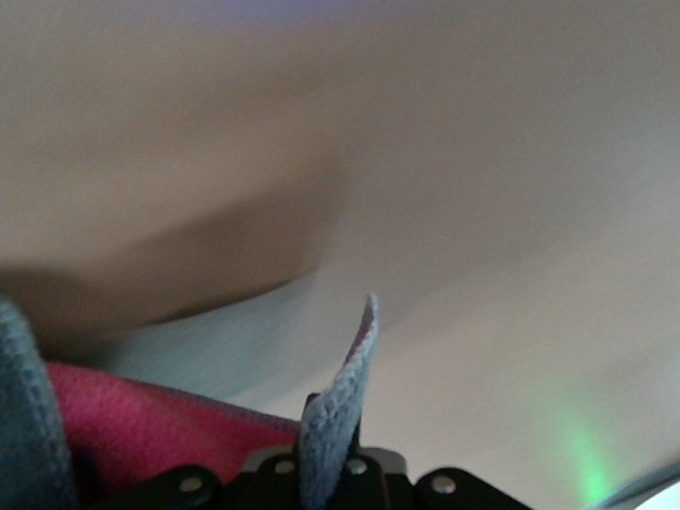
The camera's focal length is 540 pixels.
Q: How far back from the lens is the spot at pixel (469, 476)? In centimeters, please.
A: 11.2 cm
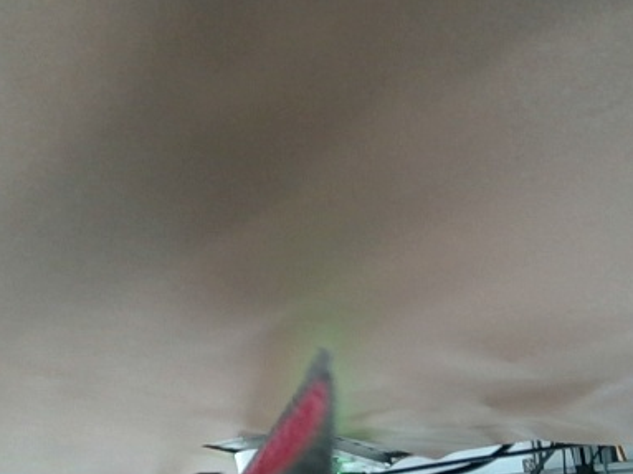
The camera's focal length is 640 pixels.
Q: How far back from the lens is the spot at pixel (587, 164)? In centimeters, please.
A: 27.4 cm
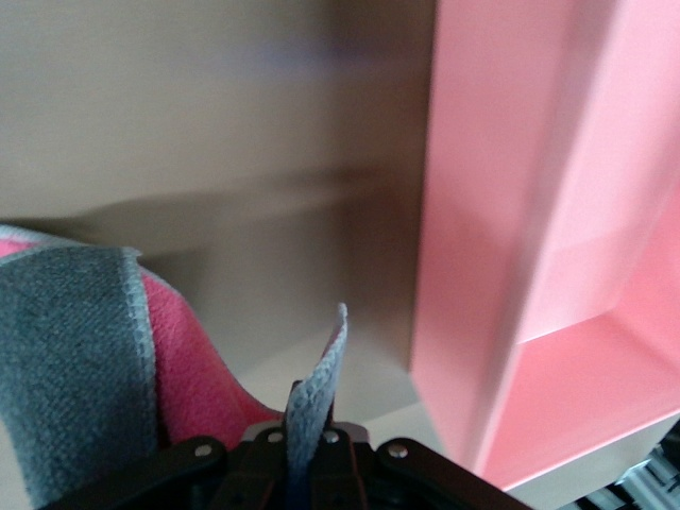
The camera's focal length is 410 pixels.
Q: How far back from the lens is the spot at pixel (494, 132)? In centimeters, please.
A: 16.0 cm
